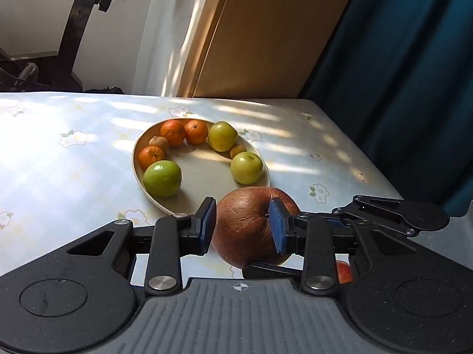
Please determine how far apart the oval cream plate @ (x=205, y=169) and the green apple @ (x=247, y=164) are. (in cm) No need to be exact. 6 cm
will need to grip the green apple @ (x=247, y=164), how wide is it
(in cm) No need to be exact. 5 cm
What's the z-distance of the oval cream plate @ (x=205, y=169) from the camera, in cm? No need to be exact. 39 cm
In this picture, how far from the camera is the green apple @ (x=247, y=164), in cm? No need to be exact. 38 cm
